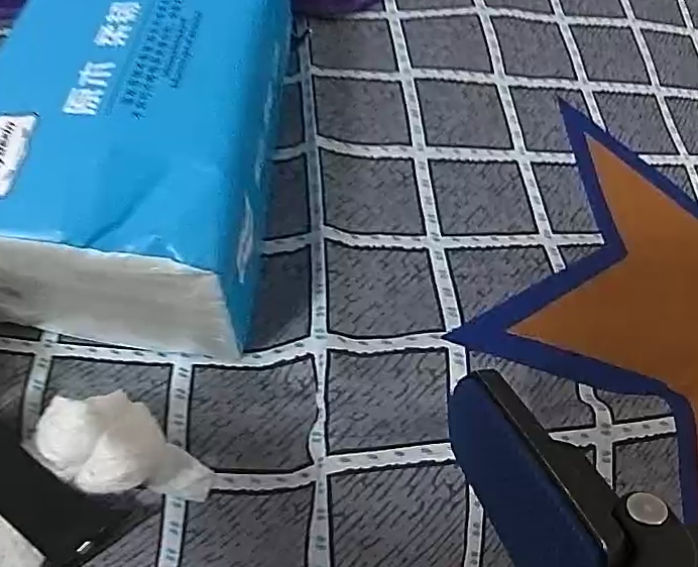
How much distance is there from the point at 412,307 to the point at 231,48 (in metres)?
0.094

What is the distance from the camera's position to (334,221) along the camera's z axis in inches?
8.07

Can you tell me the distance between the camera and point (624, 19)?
27.4 cm

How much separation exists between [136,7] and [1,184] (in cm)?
7.3

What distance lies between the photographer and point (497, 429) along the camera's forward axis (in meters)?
0.098

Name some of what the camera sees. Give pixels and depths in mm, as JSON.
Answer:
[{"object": "crumpled white tissue", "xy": [114, 441], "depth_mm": 144}, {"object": "blue tissue pack", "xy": [134, 132], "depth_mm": 146}, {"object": "bedspread", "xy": [477, 132], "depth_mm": 236}]

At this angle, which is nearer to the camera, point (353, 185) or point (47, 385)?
point (47, 385)

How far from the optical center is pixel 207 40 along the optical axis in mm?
165

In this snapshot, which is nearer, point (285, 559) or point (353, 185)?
point (285, 559)

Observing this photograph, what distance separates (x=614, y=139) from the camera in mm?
246

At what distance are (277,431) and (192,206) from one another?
0.225ft

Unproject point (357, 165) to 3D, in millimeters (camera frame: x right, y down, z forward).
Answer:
(4, -41, 220)

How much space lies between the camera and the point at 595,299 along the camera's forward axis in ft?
0.664

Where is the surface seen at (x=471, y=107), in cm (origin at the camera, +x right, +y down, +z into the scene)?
(5.2, -6.8, 24.2)

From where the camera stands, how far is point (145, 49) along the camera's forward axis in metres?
0.160

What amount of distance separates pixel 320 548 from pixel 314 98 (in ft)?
0.527

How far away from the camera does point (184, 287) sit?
0.142 m

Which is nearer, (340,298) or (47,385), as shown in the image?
(47,385)
